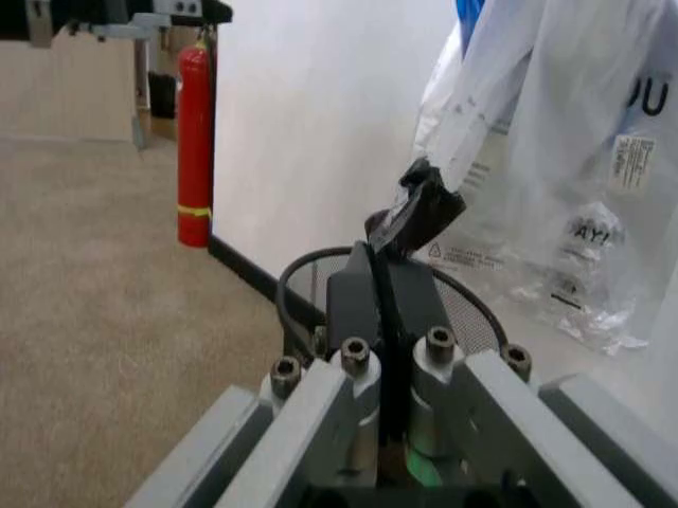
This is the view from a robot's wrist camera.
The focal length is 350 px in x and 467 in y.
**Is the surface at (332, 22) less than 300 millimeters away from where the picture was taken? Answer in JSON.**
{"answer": false}

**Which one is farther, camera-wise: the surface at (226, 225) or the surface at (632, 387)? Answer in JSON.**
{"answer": "surface at (226, 225)"}

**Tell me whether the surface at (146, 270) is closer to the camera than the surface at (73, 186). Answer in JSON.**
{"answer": true}

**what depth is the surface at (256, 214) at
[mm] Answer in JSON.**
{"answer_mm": 920}

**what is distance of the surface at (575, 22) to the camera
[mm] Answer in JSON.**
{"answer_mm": 427}

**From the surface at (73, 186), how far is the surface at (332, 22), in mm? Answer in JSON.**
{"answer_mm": 1240}

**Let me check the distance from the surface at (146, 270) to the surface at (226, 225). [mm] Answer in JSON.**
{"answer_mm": 235}

